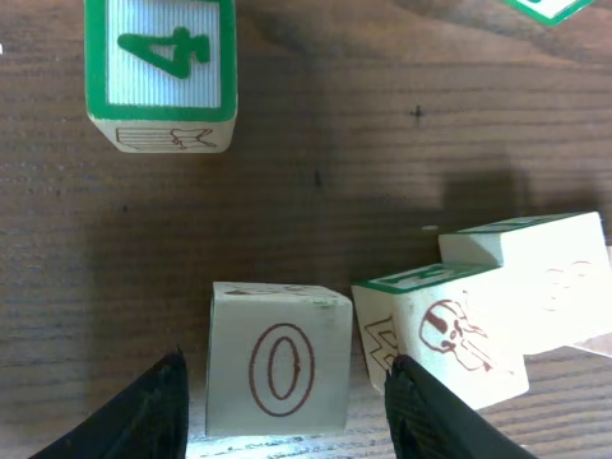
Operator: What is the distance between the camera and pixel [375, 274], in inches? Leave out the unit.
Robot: 4.8
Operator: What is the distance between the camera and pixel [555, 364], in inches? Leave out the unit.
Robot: 5.4
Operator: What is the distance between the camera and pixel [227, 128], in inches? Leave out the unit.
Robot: 3.5
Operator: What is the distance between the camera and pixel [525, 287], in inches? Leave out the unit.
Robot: 4.0
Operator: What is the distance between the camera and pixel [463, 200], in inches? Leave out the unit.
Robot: 5.2
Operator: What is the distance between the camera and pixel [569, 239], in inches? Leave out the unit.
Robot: 4.1
